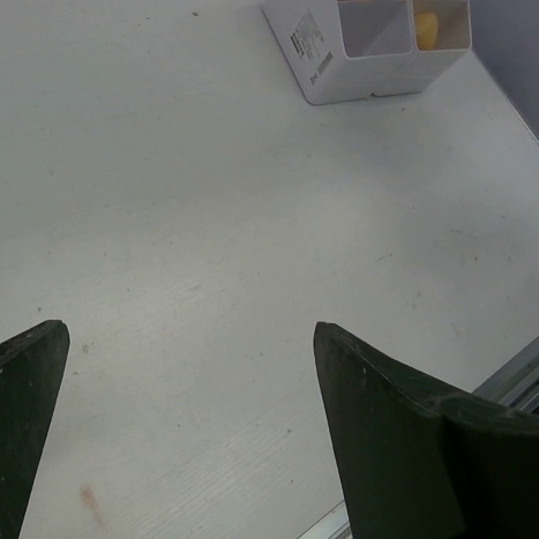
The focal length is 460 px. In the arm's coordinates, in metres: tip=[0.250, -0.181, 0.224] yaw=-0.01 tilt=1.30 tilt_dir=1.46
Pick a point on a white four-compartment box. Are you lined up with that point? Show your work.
White four-compartment box: pixel (330, 45)
Where the gripper would land if it went straight down: (106, 407)
Offset right in the image ≈ 0.177 m
Offset up in the image ≈ 0.340 m
Image right, in the arm's axes = (cos(yaw), sin(yaw)) = (cos(-0.01), sin(-0.01)) = (1.000, -0.010)
Image up, in the arm's axes = (-sin(yaw), cos(yaw)) = (0.010, 1.000)
Move = offset right × image right + offset up × image up = 0.177 × (1.000, -0.010) + 0.340 × (0.010, 1.000) = (0.180, 0.338) m
Goal = tip + move = (0.250, -0.181) + (0.180, 0.338) = (0.430, 0.157) m
Distance to move = √(0.180² + 0.338²) = 0.383 m
Lined up (within 0.02 m)? 0.383 ≥ 0.02, so no
